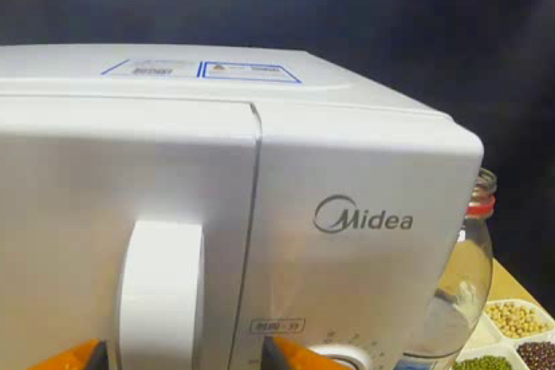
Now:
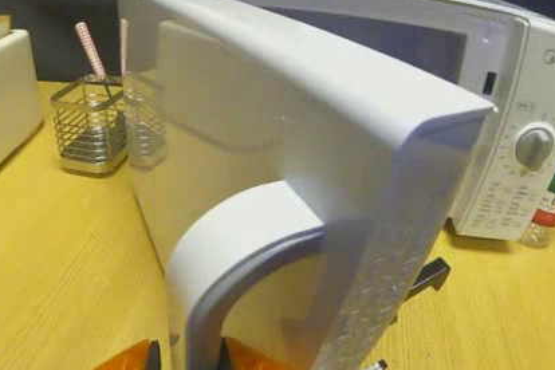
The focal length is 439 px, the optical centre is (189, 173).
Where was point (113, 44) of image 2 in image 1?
out of view
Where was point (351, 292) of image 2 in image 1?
moved
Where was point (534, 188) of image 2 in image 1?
out of view
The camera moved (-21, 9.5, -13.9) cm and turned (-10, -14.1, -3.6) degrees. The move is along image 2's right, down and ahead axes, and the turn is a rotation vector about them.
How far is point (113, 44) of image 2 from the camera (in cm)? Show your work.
Match in image 1: out of view, so can't triangulate
Depth ≈ 75.6 cm
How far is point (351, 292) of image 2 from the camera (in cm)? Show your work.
Match in image 1: it moved, so can't triangulate
Depth ≈ 10.2 cm
